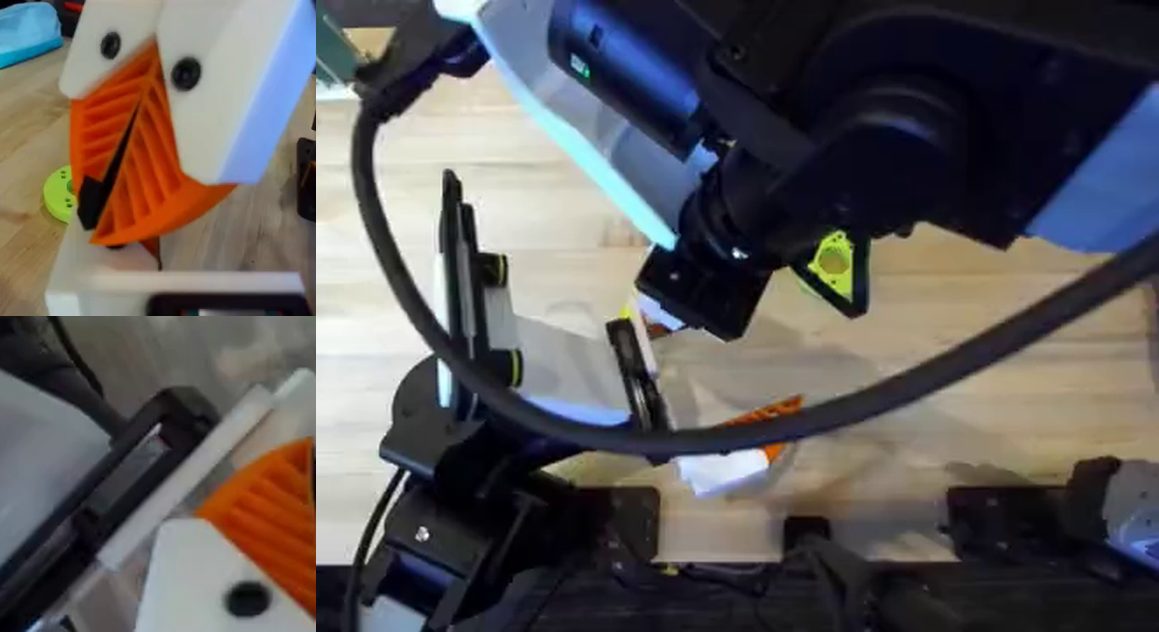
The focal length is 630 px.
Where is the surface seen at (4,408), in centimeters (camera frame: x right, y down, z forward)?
(-3.6, -1.6, 16.5)

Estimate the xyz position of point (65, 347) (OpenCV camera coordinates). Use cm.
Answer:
(-5.3, -7.6, 39.9)

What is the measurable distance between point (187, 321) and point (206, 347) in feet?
0.061

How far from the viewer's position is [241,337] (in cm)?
36.8

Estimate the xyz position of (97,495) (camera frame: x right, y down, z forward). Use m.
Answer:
(-0.017, 0.006, 0.200)

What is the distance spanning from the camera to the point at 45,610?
9.40 inches

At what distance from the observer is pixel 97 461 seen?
19.9 cm

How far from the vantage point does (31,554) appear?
20.4cm

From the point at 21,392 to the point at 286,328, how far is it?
0.726ft

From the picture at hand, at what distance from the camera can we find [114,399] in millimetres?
398

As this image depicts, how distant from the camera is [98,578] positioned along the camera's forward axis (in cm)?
24.6

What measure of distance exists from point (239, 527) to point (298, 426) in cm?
4.6

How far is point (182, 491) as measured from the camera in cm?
19.3

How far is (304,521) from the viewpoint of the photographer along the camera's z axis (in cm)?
16.4

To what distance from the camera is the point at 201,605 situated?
140mm

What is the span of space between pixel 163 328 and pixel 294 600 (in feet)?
0.879
